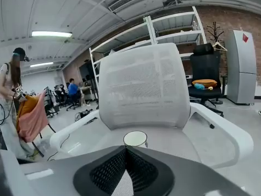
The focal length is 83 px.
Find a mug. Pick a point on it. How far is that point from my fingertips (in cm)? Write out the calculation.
Where the fingertips would meet: pixel (120, 143), depth ≈ 10.7 cm
Mug: pixel (135, 139), depth ≈ 24.1 cm
Forward = object depth - fingertip depth = 24.1 - 10.7 = 13.4 cm
Right of the fingertips ≈ 3.5 cm
Down from the fingertips ≈ 5.4 cm
Distance = sqrt(forward^2 + right^2 + down^2) = sqrt(13.4^2 + 3.5^2 + 5.4^2) = 14.9 cm
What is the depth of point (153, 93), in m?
0.376
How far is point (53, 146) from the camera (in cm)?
22.1
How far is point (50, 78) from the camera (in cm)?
405.1
